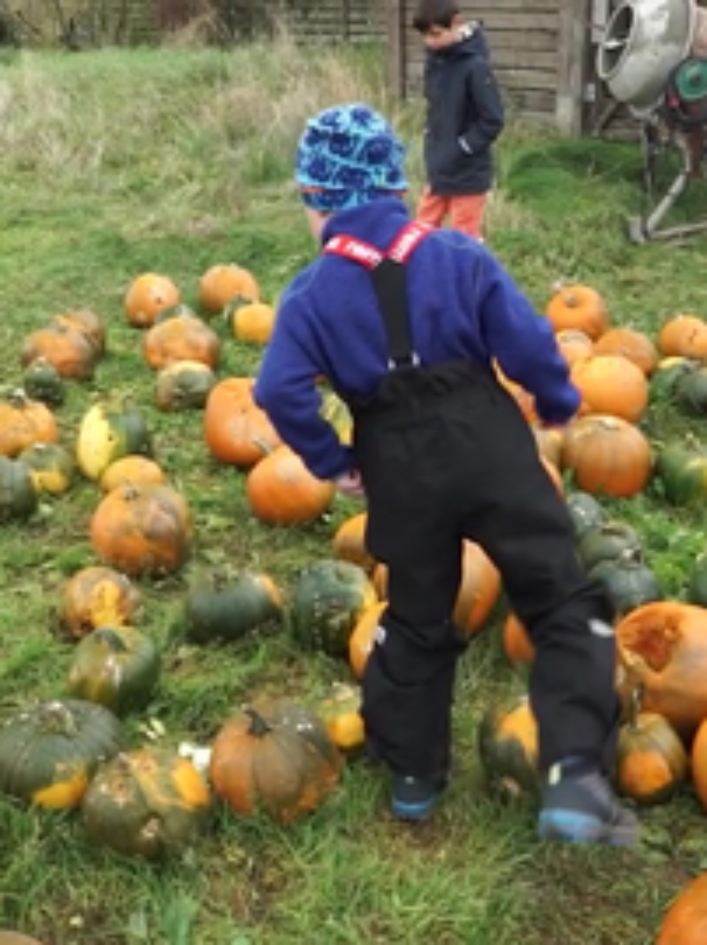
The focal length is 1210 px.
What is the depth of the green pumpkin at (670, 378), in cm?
618.2
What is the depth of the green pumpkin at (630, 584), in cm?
411.3
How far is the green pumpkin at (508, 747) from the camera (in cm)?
344.8
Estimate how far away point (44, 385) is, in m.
6.393
